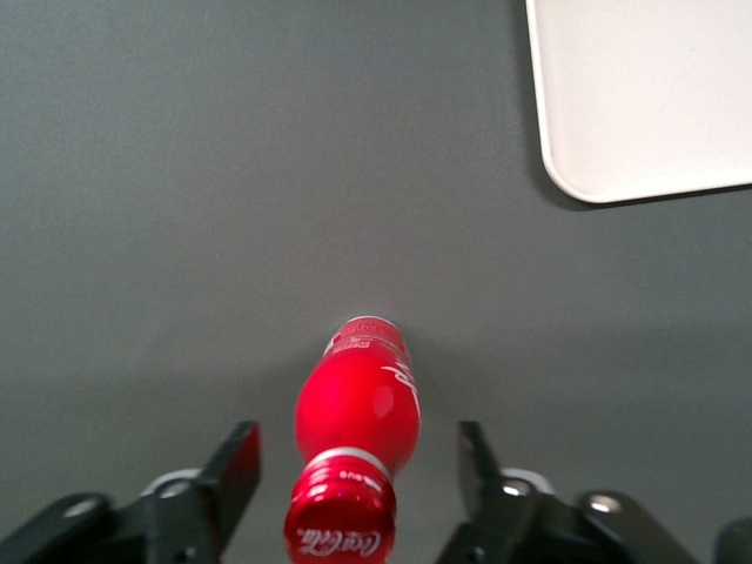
how to center the jaws on the coke bottle at column 356, row 434? left or right, up or down, how much
Report lengths in cm. Use signs: + is right and down. (0.2, -0.7)
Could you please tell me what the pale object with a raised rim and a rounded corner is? It looks like a shallow white tray, only partly in view.
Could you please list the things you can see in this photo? A red Coca-Cola bottle, a white tray, black gripper fingers and a grey surface.
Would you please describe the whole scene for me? A red Coca-Cola bottle is on a plain grey surface, between the two black fingers of a gripper at the bottom of the view. Part of a shallow white tray with rounded corners shows at the top right. The rest of the surface is empty.
